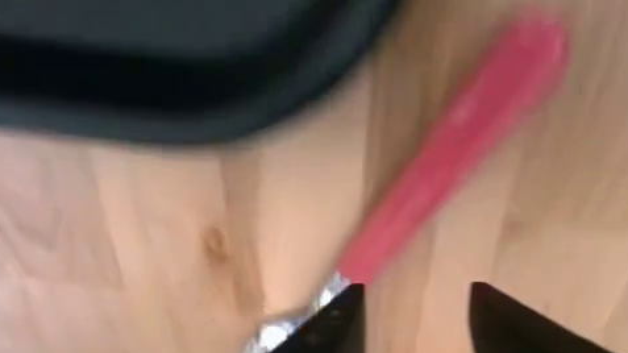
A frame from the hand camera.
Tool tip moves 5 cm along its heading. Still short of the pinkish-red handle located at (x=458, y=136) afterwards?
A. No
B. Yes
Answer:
A. No
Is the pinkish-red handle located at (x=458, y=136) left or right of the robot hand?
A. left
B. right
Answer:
B. right
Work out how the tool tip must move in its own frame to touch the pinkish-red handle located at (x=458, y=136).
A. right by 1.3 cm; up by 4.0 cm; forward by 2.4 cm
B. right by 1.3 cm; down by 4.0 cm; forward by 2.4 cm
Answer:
A. right by 1.3 cm; up by 4.0 cm; forward by 2.4 cm
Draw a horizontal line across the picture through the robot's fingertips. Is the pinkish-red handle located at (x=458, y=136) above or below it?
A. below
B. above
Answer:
B. above
